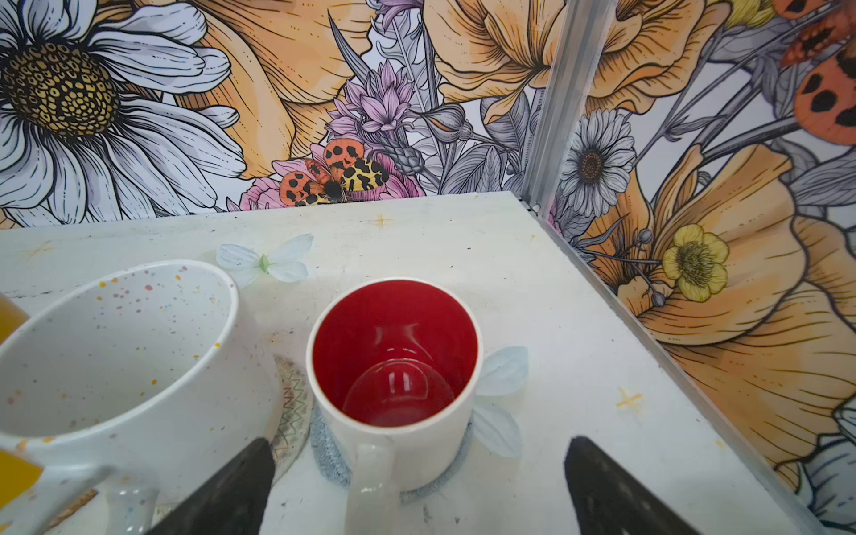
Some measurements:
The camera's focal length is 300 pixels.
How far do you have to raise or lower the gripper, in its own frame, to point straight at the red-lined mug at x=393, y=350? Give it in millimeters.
43 millimetres down.

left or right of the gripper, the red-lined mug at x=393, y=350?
Left.

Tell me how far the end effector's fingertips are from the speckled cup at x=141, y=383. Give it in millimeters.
About 183 millimetres.

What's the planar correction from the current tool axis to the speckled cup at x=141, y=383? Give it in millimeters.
163 millimetres left and 41 millimetres down.

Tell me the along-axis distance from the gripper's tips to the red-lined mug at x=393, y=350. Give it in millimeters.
About 102 millimetres.

